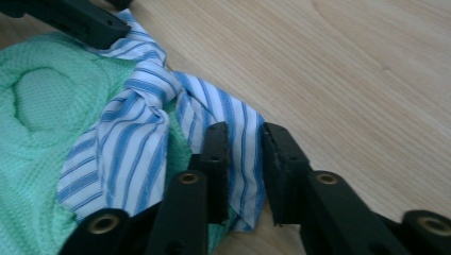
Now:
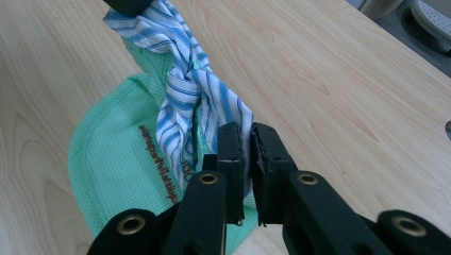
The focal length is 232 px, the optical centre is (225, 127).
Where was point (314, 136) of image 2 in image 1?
[316, 22]
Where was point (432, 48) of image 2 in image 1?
out of view
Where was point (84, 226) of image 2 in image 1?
out of view
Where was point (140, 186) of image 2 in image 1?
[31, 172]
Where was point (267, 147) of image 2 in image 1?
on the gripper
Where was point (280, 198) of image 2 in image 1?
on the gripper
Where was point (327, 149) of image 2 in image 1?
[342, 37]
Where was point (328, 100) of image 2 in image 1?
out of view
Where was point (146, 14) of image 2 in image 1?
moved
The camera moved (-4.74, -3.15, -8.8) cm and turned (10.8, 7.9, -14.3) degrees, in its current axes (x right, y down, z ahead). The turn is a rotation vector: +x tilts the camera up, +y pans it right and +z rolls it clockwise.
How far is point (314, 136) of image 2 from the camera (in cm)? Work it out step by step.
Same point in image 1: (316, 22)
Lens distortion: small
Without the rotation = (316, 22) rotated by (-10.8, -7.9, 14.3) degrees = (293, 93)
Disparity in y = 93 - 136 = -43 px
Pixels from centre = 93 - 127 = -34 px
Depth = (focal length * move down - pixels from centre * move ahead) / disparity = (232 * (-3.15) - (-34) * (-8.8)) / (-43) = (-730.8 - 299.2) / (-43) = -1030 / (-43) = 24.0 cm
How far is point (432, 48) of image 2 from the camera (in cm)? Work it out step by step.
Same point in image 1: out of view, so can't triangulate
Depth by eye ~ 127.9 cm
